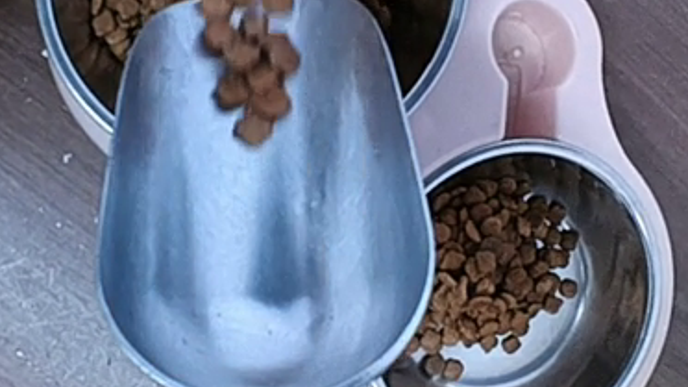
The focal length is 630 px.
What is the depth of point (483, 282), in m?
0.217
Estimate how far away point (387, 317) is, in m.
0.103
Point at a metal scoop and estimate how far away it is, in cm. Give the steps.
Position in the image: (267, 273)
Opposite edges: (113, 323), (433, 256)
Size in the image = √((433 − 113)² + (323 − 256)²) = 327 px
Real size ≈ 5.7 cm
Distance = focal length × real size / size in the image = 630 × 5.7 / 327 = 11.0 cm
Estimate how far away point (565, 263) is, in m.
0.231
